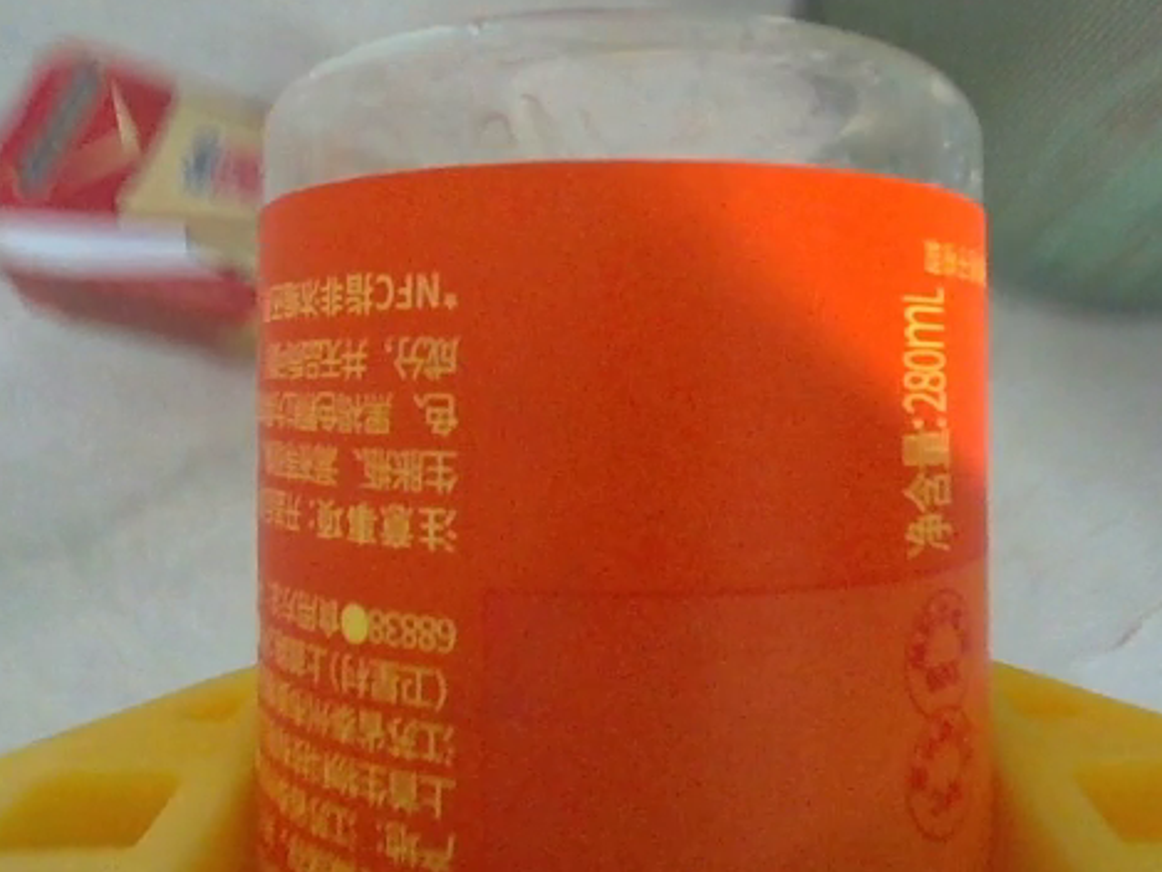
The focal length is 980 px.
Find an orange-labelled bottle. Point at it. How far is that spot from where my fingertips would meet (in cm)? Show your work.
Where the fingertips would meet: at (620, 713), depth ≈ 9.3 cm
Orange-labelled bottle: at (628, 491), depth ≈ 5.5 cm
Ahead = object depth − fingertip depth = 5.5 − 9.3 = -3.8 cm
Right of the fingertips ≈ 0.0 cm
Down from the fingertips ≈ -2.7 cm
Distance = √(ahead² + right² + down²) = √((-3.8)² + 0.0² + (-2.7)²) = 4.7 cm
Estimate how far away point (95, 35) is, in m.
0.324
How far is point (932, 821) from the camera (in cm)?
6.2
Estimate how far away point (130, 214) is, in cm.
23.0
